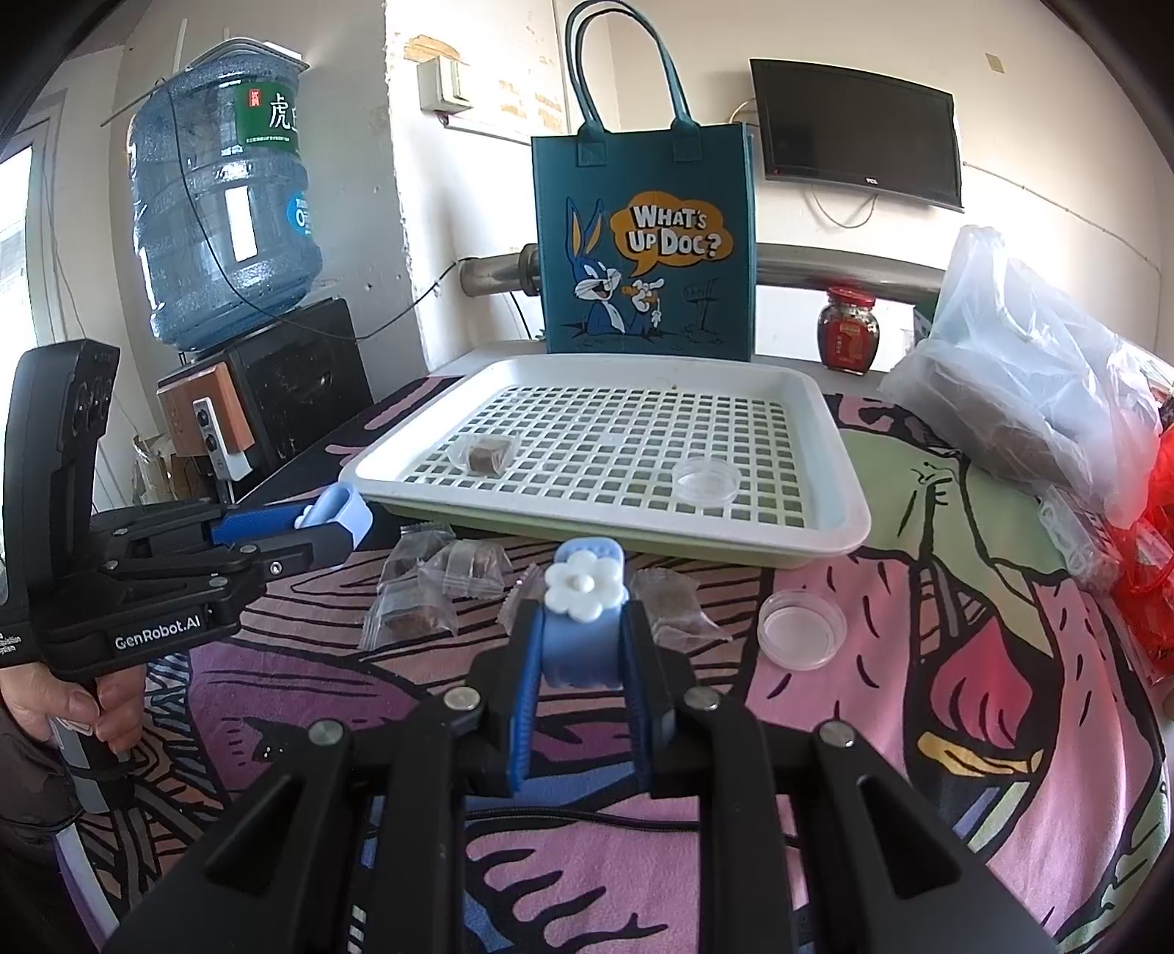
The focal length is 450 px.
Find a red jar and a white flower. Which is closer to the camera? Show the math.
Red jar: pixel (850, 332), depth ≈ 44.3 cm
White flower: pixel (585, 584), depth ≈ 11.8 cm
Compare the depths: 11.8 < 44.3
Closer to the camera: white flower
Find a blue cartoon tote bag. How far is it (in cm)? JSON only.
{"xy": [646, 220], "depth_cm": 44.5}
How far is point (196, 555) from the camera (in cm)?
11.7
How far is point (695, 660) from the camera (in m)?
0.18
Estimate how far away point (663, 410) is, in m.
0.36
